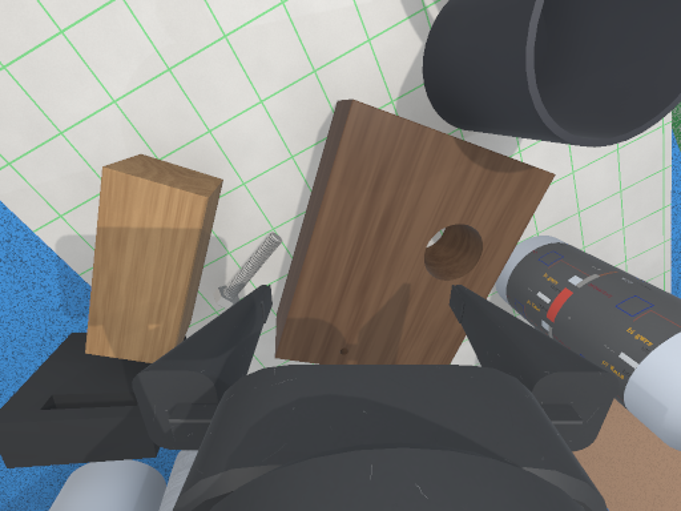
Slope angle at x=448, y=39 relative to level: 90 deg
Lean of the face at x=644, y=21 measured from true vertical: 0 deg
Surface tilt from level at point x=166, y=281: 0 deg
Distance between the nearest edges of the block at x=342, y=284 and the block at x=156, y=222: 2.2 in
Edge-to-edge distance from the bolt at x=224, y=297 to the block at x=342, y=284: 0.4 in
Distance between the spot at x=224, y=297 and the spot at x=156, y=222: 2.9 in
